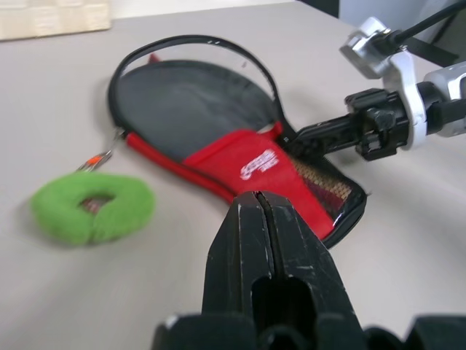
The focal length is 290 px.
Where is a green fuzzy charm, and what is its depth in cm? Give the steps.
Pixel: (60, 213)
Edges: (32, 208), (153, 208)
Size in the image = 153 - 32 = 121 px
Actual size ≈ 7.5 cm
Depth = focal length * actual size / size in the image = 290 * 7.5 / 121 = 18.0 cm
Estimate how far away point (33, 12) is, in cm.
30.9
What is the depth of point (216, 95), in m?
0.313
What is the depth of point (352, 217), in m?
0.241
